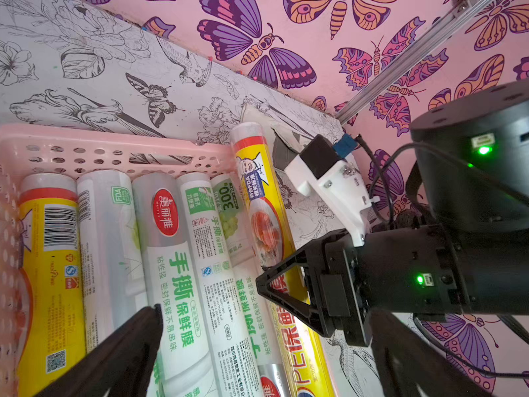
To touch the basket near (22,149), the robot must shift its gripper 19.7 cm to the left, 3.8 cm up and 11.2 cm forward.
